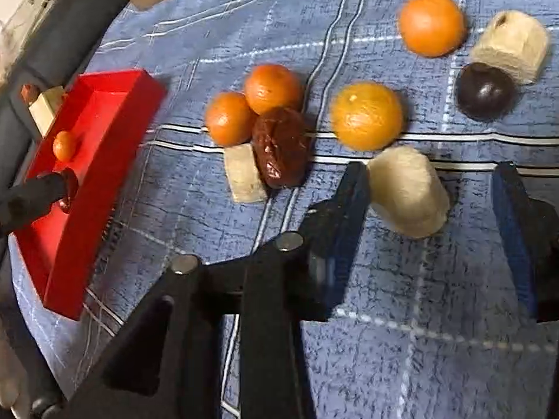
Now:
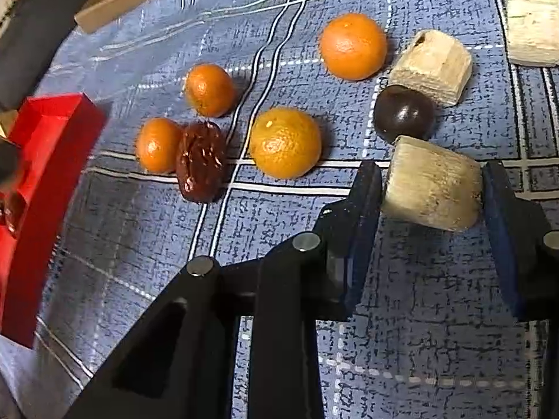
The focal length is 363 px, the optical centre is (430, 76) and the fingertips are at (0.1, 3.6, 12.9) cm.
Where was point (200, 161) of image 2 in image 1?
[280, 134]
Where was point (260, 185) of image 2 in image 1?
[338, 157]
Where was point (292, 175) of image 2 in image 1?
[372, 148]
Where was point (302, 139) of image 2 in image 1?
[386, 113]
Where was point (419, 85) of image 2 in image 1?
[500, 63]
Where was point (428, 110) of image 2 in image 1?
[508, 88]
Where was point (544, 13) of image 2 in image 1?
out of view
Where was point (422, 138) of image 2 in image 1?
[499, 114]
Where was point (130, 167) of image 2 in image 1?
[195, 140]
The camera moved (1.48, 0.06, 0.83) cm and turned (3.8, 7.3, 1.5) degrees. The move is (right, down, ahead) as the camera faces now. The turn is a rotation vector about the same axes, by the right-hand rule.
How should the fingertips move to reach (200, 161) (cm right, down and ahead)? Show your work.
Same point in image 1: (280, 134)
Lens distortion: too large to triangulate
Depth by eye: about 14.5 cm
Right of the camera: about -11.0 cm
Down from the camera: about 4.1 cm
Offset = (right, down, depth) - fingertips = (-11.0, 4.1, 14.5) - (0.1, 3.6, 12.9) = (-11.1, 0.5, 1.6) cm
Would the fingertips close on that exact spot? no
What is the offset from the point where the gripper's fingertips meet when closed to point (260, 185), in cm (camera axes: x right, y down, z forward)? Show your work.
Same point in image 1: (338, 157)
Lens distortion: too large to triangulate
Depth by eye: about 15.3 cm
Right of the camera: about -8.1 cm
Down from the camera: about 5.1 cm
Offset = (right, down, depth) - fingertips = (-8.1, 5.1, 15.3) - (0.1, 3.6, 12.9) = (-8.2, 1.5, 2.4) cm
Would the fingertips close on that exact spot? no
